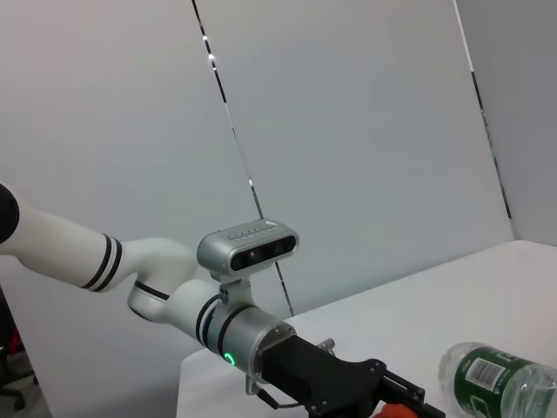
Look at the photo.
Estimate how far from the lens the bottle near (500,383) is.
0.402 m
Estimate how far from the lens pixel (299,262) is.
0.885 m
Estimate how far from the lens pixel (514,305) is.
0.663 m
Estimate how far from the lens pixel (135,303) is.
0.580 m
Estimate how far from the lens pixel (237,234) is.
0.502 m
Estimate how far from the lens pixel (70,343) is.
0.813 m
